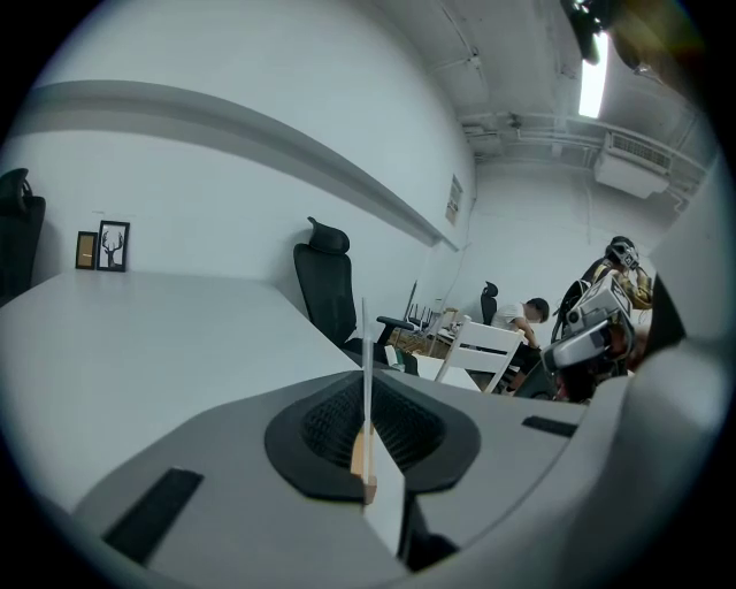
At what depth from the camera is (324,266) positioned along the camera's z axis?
34.83 inches

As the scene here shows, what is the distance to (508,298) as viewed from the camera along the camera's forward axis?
71.97 inches

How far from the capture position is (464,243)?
2.239 m

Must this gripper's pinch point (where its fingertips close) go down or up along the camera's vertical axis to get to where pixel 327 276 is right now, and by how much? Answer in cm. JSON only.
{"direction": "up", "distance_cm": 12.7}

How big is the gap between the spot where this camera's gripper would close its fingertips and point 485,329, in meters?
0.746

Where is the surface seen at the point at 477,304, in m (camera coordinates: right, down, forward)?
(1.482, 0.181, 2.078)

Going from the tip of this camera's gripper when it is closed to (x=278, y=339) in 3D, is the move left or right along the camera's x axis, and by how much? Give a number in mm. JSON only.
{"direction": "left", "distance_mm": 215}

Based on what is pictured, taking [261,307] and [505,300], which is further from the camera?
[505,300]

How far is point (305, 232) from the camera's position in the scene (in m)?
0.906

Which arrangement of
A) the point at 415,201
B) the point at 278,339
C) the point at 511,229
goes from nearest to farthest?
the point at 278,339 → the point at 415,201 → the point at 511,229

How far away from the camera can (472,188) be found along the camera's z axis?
2.070 meters

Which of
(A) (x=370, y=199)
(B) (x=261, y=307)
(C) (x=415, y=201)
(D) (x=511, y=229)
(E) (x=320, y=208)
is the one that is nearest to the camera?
(B) (x=261, y=307)

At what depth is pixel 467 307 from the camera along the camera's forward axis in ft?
7.095

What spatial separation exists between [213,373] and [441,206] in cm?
195.4

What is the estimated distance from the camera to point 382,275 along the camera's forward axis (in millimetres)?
1484

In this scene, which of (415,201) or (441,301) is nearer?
(415,201)

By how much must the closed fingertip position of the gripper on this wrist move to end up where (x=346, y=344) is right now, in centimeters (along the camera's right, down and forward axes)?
(-13.5, 29.0, 96.1)

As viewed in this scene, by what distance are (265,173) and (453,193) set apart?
1.908 metres

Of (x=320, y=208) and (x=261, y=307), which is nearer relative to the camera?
(x=261, y=307)

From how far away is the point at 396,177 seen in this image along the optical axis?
103.9 centimetres

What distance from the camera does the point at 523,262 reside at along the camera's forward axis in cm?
172.7

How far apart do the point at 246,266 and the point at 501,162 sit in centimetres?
332.7

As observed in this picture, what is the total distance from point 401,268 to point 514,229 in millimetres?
1709

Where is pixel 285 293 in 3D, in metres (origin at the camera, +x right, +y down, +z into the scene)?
(-0.459, 0.018, 0.932)

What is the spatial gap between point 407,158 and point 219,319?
1420mm

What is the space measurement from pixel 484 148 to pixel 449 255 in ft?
5.572

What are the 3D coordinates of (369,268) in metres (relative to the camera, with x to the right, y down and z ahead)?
(0.024, -0.174, 1.350)
